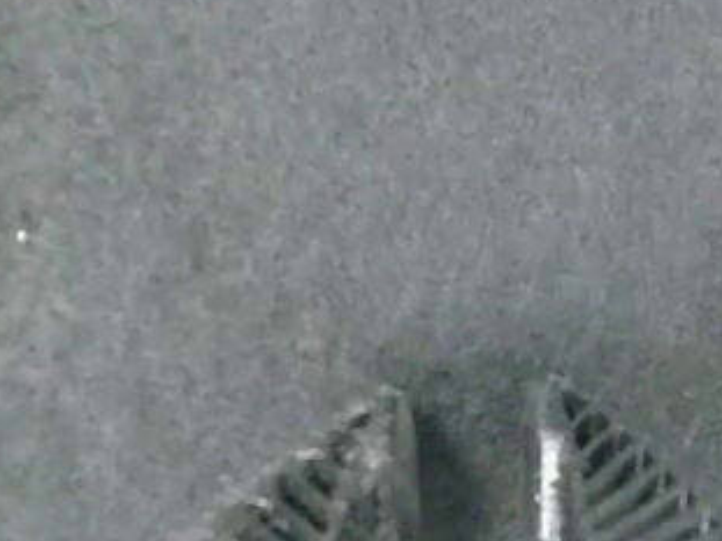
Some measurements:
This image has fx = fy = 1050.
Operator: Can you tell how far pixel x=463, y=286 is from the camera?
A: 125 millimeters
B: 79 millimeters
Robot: A
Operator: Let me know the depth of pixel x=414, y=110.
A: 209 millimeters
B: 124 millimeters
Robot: B
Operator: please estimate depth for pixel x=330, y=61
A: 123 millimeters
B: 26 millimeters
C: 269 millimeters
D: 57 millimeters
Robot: A
